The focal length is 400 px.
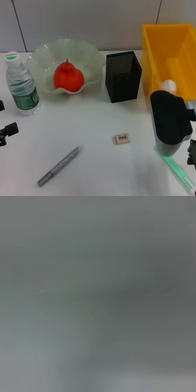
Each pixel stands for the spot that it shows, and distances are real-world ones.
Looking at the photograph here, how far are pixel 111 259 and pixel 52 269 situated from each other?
3.1 centimetres

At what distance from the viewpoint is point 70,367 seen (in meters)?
0.209

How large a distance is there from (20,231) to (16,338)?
56 millimetres

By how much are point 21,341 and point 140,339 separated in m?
0.062

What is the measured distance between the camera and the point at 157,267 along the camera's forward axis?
0.676 feet

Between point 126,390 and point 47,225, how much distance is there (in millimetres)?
96

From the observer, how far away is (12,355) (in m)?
0.209

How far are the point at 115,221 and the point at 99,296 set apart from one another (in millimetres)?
39

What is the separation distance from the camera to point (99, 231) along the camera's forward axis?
0.205 metres

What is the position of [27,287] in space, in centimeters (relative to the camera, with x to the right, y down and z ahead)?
(-3.7, -0.3, 20.7)

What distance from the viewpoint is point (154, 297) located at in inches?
8.15

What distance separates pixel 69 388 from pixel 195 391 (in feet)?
0.215

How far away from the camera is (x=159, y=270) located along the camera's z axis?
206 mm

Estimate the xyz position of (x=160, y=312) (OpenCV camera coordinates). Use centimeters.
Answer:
(3.2, 0.9, 20.8)

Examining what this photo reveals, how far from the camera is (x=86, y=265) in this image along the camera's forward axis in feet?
0.676

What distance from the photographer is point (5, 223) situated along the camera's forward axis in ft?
0.672

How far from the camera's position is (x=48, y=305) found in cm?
20.7

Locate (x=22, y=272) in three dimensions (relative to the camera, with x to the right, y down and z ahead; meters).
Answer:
(-0.040, -0.011, 0.206)
